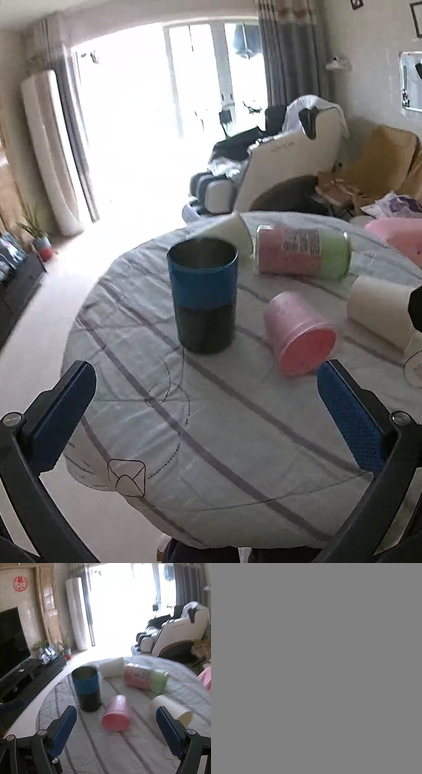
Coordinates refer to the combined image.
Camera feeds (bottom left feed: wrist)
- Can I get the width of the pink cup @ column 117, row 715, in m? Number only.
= 0.05
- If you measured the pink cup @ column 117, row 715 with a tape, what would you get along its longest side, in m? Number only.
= 0.08
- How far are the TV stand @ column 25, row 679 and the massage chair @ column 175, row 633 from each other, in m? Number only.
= 2.17
